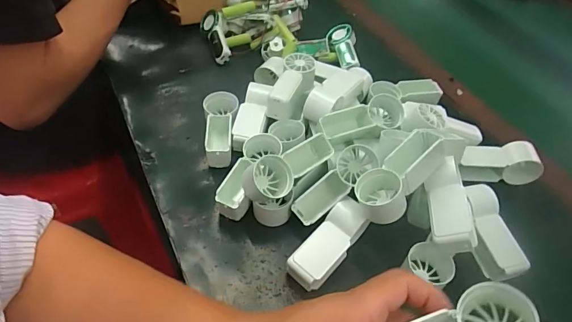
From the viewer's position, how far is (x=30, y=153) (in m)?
0.714

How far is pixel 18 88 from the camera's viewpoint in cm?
44.1

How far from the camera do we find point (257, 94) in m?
0.477

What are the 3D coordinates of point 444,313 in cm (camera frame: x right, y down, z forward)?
(9.1, 8.8, 23.4)

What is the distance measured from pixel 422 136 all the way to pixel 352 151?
73 millimetres

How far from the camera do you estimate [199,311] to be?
10.34 inches

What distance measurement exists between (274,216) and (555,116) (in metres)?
0.456

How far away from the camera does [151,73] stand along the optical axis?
0.535 metres

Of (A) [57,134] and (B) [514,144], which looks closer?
(B) [514,144]

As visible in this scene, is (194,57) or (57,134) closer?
(194,57)

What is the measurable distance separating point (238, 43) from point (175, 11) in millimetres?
120

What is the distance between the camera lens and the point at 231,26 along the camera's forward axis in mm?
594

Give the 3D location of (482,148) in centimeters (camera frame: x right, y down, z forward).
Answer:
(22.0, -1.4, 45.5)

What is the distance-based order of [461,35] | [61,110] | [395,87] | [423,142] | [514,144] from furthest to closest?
1. [461,35]
2. [61,110]
3. [395,87]
4. [514,144]
5. [423,142]

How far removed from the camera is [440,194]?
0.372 m

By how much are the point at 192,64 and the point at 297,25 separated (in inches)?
6.71

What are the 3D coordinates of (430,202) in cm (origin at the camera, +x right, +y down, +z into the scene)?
(13.4, 3.9, 37.6)

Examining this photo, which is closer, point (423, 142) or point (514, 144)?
point (423, 142)

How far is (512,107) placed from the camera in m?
0.628

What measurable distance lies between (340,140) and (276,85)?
0.101 m

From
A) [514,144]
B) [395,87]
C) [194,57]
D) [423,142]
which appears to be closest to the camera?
[423,142]

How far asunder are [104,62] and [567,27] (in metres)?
0.813

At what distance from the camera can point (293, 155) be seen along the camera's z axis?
422 mm
